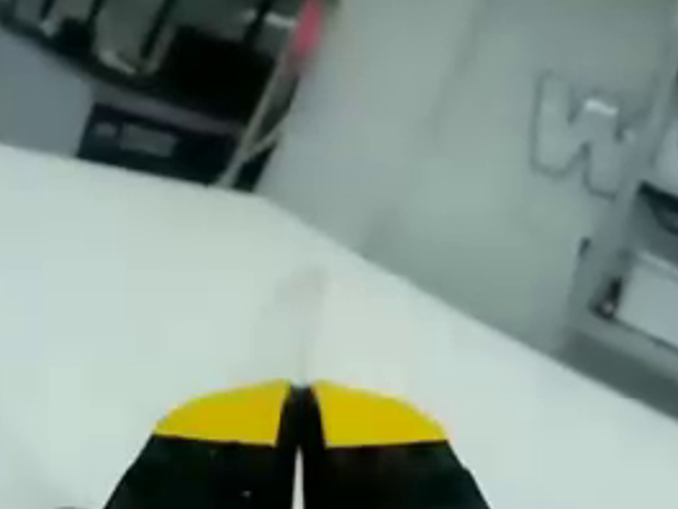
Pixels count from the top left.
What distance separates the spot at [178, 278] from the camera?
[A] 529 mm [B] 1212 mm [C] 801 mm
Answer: [A] 529 mm
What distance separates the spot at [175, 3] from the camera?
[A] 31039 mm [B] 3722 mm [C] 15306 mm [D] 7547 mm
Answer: [B] 3722 mm
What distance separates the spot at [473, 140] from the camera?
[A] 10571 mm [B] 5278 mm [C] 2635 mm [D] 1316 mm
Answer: [C] 2635 mm
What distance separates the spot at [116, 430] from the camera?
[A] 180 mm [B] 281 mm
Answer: [B] 281 mm
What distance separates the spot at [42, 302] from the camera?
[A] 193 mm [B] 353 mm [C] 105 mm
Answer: [B] 353 mm
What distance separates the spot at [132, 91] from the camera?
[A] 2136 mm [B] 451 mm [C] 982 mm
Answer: [A] 2136 mm
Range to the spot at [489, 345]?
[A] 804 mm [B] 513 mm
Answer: [A] 804 mm
